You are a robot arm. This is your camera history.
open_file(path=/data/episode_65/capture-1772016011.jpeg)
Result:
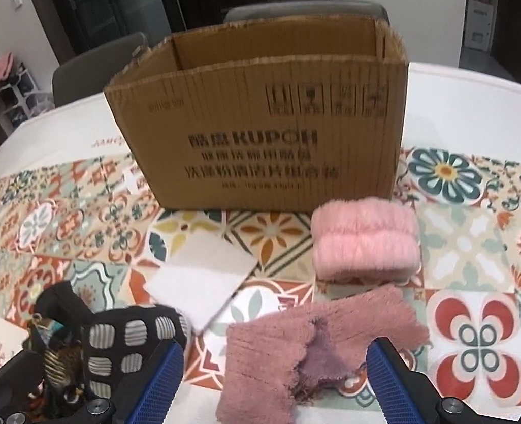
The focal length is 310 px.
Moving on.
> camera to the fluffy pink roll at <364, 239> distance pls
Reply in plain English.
Depth: 20.5 centimeters.
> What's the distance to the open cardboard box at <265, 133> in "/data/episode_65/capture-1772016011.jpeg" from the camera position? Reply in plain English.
It's about 22.9 centimeters away.
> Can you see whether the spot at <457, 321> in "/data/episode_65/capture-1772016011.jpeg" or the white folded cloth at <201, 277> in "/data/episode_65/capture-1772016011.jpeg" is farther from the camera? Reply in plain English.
Farther: the white folded cloth at <201, 277> in "/data/episode_65/capture-1772016011.jpeg"
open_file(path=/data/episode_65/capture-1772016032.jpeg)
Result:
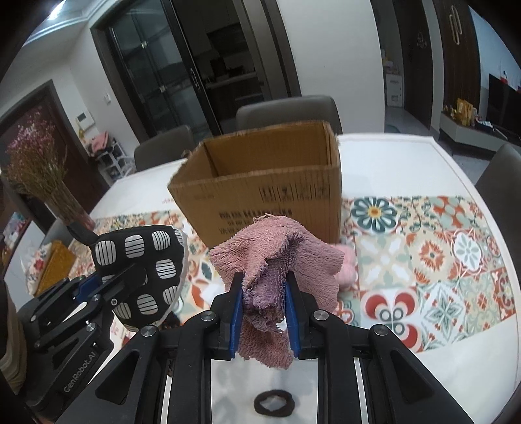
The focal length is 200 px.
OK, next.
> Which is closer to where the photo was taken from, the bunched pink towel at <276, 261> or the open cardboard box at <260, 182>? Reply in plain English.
Closer: the bunched pink towel
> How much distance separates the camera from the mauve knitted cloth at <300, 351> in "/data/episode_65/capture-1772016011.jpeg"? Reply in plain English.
Approximately 18.2 centimeters.
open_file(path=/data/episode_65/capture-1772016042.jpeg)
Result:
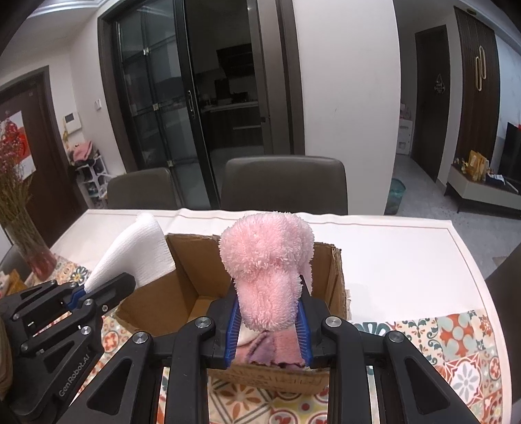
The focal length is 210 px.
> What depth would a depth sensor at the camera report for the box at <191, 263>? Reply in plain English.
I'd say 30.3 centimeters.
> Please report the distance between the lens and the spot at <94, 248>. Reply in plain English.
About 52.6 centimeters.
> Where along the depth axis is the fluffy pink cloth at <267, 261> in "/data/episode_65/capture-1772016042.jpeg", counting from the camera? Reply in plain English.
Estimated at 8.9 centimeters.
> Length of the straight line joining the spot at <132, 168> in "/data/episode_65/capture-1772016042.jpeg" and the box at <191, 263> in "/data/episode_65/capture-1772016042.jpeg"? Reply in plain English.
Roughly 182.8 centimeters.
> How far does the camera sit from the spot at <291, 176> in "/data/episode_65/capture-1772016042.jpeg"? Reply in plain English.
I'd estimate 58.9 centimeters.
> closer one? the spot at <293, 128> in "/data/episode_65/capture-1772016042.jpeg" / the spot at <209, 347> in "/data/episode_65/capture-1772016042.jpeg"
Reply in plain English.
Looks like the spot at <209, 347> in "/data/episode_65/capture-1772016042.jpeg".
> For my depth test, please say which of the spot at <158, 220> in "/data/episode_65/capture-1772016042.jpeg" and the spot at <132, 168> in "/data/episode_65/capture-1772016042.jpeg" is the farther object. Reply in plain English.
The spot at <132, 168> in "/data/episode_65/capture-1772016042.jpeg" is the more distant one.
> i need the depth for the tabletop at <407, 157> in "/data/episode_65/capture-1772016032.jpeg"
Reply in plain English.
Maybe 40.8 centimeters.
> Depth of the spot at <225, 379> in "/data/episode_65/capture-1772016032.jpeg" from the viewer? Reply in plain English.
20.5 centimeters or so.
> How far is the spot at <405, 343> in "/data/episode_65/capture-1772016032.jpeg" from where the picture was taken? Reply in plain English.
The spot at <405, 343> in "/data/episode_65/capture-1772016032.jpeg" sits about 17.4 centimeters away.
